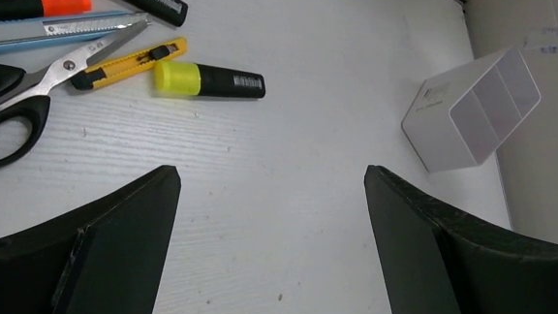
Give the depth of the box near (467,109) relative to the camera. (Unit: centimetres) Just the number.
50.8
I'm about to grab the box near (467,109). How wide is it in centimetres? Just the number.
12.8
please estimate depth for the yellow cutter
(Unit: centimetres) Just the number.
27.2
